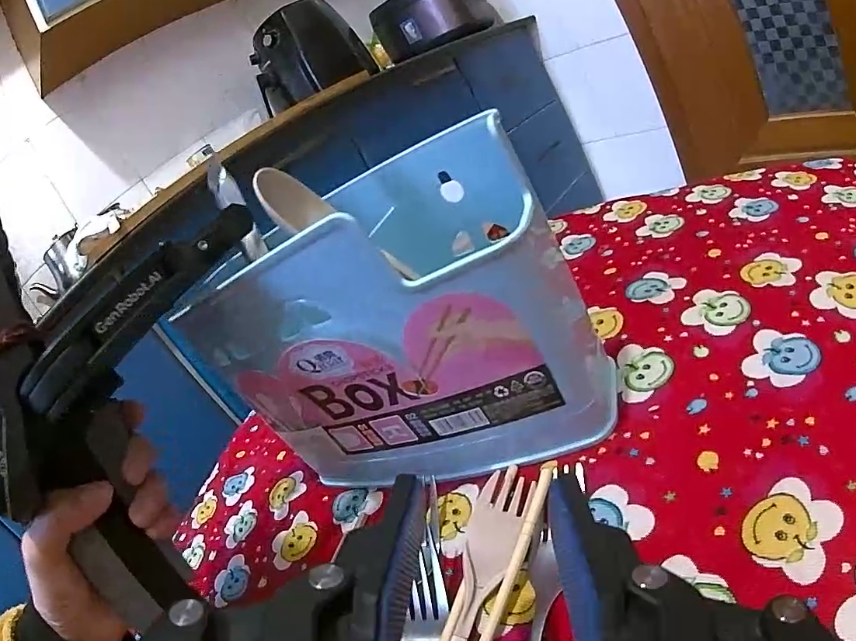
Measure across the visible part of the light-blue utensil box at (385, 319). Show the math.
Physical size ≈ 15.5 cm
Edges: (350, 180), (426, 477)
Size in the image = √((426 - 350)² + (477 - 180)²) = 307 px
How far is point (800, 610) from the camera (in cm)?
6.3
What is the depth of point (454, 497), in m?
0.231
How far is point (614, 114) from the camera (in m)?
1.245
